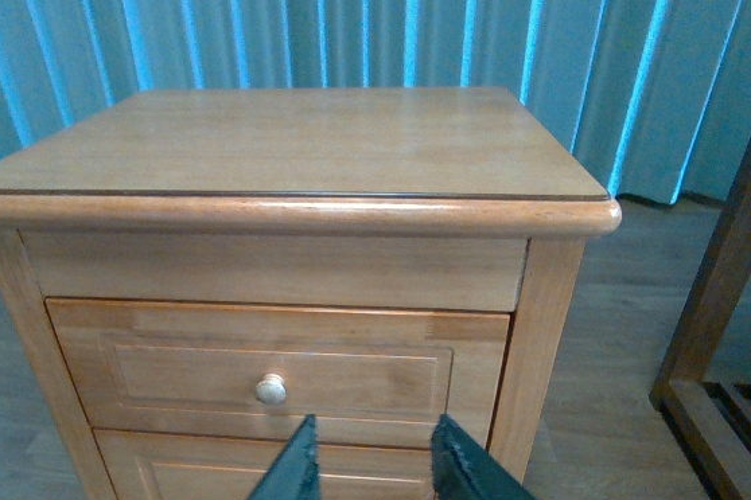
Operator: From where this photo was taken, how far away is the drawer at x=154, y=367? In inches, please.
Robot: 18.1 in
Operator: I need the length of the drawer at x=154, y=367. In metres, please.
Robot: 0.364 m
